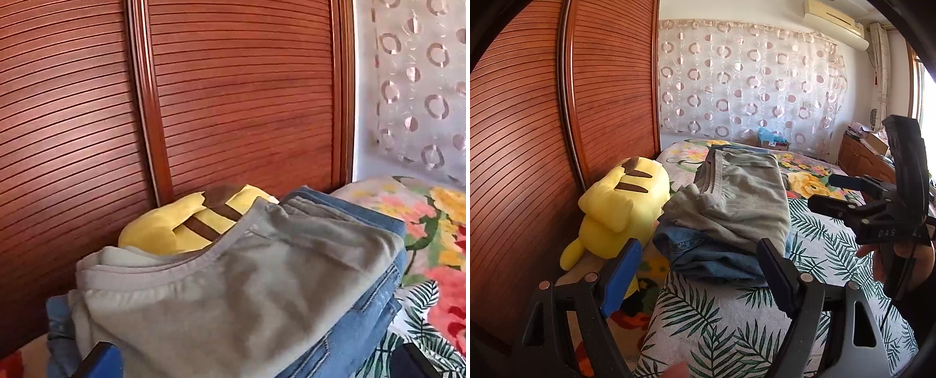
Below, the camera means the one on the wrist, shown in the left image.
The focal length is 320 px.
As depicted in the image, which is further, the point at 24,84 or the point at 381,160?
the point at 381,160

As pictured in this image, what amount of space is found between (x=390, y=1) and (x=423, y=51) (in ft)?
1.24

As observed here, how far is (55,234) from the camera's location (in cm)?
68.7

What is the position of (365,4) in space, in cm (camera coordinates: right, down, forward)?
(80.0, -123.8, 189.5)

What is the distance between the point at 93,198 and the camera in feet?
2.41

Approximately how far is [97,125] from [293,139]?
665mm

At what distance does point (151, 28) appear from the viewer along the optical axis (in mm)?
757

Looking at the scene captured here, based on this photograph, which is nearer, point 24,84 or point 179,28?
point 24,84

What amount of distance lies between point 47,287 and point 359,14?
88.12 inches

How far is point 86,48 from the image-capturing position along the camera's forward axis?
64.9 cm

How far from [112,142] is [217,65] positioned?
0.36 metres

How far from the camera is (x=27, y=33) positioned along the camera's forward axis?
55.2 cm

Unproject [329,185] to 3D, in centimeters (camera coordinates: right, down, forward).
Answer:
(37.8, -1.9, 135.0)

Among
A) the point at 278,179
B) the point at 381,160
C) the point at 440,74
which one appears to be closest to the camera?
the point at 278,179

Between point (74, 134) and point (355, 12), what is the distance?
2.01m

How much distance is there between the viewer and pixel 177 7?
2.579 feet

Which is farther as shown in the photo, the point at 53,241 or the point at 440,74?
the point at 440,74

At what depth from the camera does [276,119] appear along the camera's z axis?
109.1 centimetres

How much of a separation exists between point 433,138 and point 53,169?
6.604 ft

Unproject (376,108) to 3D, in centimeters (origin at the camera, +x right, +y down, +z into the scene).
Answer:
(93.8, -57.4, 215.6)

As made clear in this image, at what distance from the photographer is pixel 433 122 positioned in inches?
72.32

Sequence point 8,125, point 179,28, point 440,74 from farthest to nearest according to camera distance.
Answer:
point 440,74
point 179,28
point 8,125

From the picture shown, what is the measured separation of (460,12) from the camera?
4.682 ft
